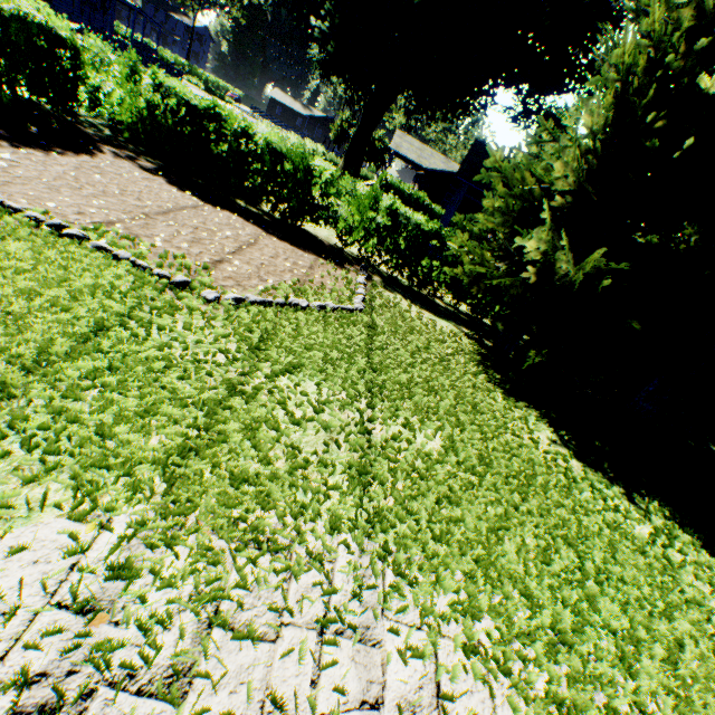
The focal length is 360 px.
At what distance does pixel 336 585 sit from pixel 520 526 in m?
2.25

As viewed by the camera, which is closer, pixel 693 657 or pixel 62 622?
pixel 62 622

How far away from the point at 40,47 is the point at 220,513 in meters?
9.66

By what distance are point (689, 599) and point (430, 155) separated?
4462 cm

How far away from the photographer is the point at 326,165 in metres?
8.62

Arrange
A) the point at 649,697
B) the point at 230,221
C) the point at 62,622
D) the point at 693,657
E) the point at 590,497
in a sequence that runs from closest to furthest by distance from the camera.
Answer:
the point at 62,622 → the point at 649,697 → the point at 693,657 → the point at 590,497 → the point at 230,221

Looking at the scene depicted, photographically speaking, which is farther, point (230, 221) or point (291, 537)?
point (230, 221)

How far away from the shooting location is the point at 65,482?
2088mm

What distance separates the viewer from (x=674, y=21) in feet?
17.7

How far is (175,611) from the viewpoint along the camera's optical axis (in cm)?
186

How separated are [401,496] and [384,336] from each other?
3300 millimetres

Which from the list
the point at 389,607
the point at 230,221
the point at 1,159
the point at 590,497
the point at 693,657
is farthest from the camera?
the point at 230,221

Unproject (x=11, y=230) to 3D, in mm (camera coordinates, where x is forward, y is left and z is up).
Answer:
(3807, 3682, 1350)

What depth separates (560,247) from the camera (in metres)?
6.38

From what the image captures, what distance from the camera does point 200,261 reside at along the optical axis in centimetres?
540

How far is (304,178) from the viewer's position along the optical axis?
8711 millimetres

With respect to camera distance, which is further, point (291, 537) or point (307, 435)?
point (307, 435)

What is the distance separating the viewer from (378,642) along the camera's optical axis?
218 centimetres

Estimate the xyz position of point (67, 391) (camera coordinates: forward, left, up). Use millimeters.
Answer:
(2588, 2099, -247)

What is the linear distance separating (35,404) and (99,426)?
42 cm

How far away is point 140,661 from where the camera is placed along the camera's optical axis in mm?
1653

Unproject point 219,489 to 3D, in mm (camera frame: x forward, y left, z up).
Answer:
(2477, 956, -917)

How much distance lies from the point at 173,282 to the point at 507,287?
554 cm
